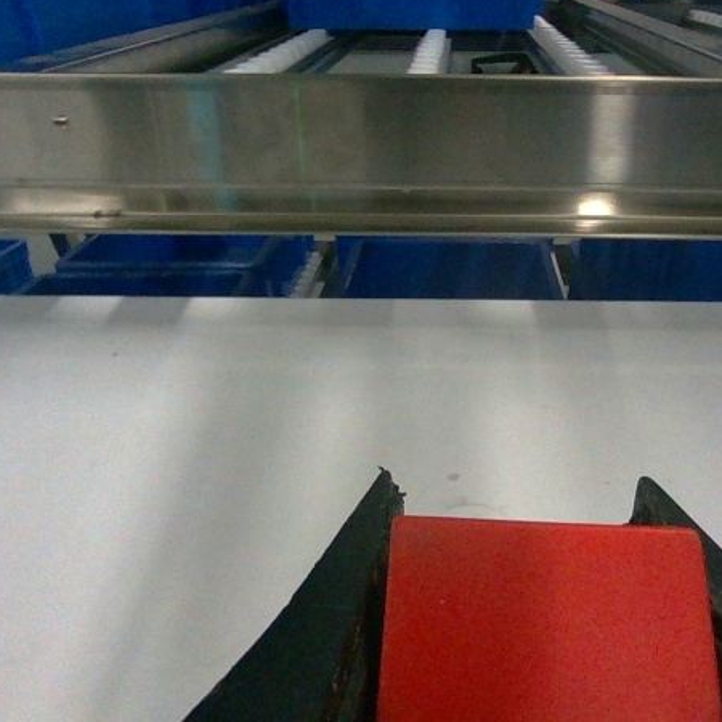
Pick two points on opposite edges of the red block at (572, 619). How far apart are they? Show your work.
True size: about 3.7 cm
Edges: (385, 619), (709, 619)
Size in the image = 709 - 385 = 324 px
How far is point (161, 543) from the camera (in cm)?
34.3
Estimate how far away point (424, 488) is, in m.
0.371
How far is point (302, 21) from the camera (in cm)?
82.0
